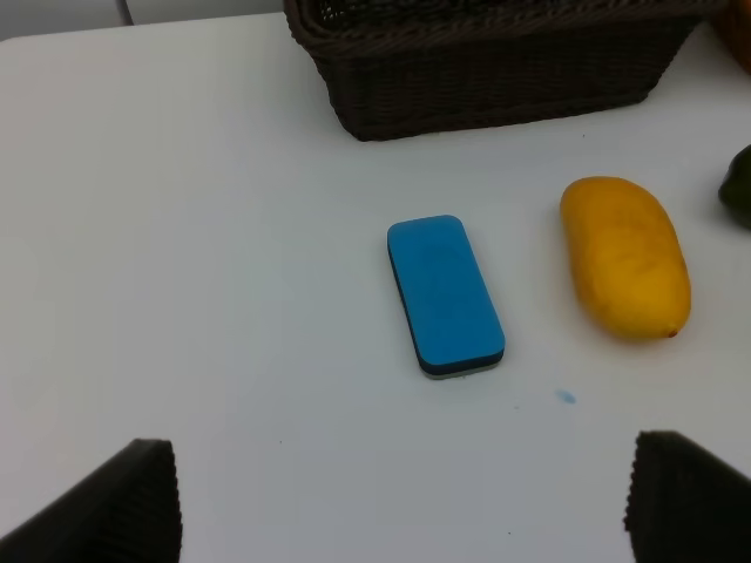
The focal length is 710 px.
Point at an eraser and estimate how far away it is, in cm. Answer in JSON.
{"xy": [444, 294], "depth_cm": 41.7}
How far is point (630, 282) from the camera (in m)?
0.381
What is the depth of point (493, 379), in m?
0.401
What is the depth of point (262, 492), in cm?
36.9
